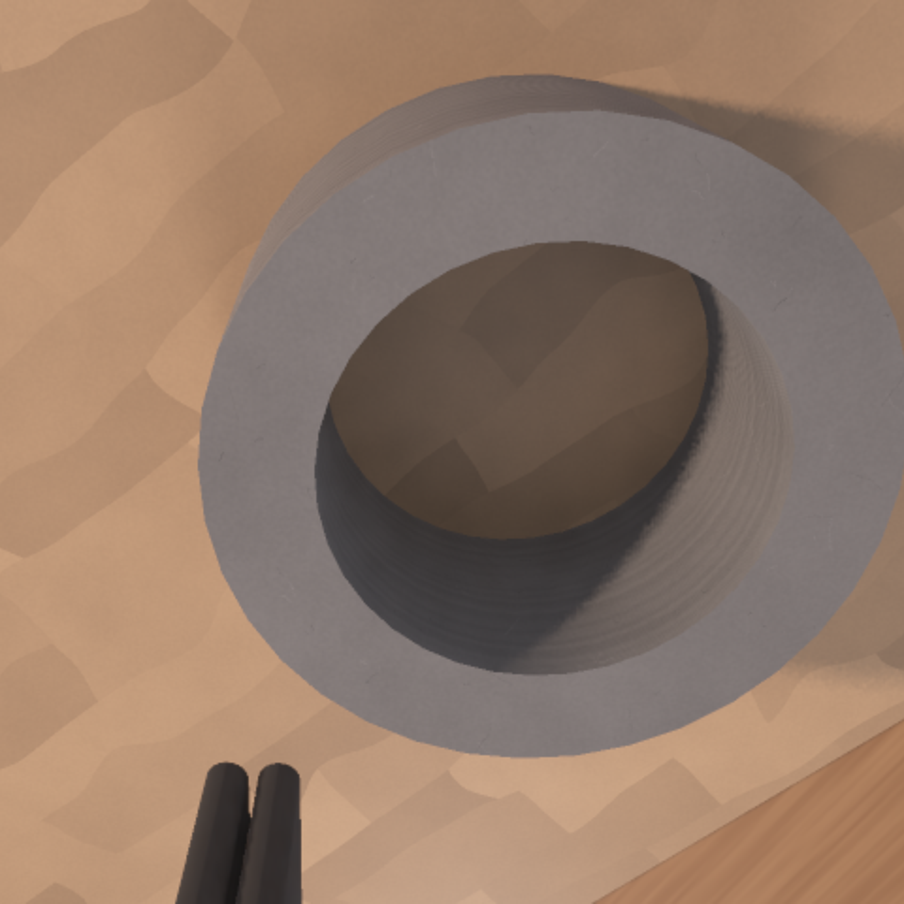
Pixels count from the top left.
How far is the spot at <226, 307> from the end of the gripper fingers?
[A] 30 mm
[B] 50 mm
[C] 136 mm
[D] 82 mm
C
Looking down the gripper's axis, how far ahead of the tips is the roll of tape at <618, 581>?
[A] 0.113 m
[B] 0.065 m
A
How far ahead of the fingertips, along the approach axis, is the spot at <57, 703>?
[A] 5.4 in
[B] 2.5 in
A
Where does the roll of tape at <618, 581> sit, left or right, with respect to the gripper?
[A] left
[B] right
B
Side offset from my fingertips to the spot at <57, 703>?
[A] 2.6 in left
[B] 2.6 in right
A
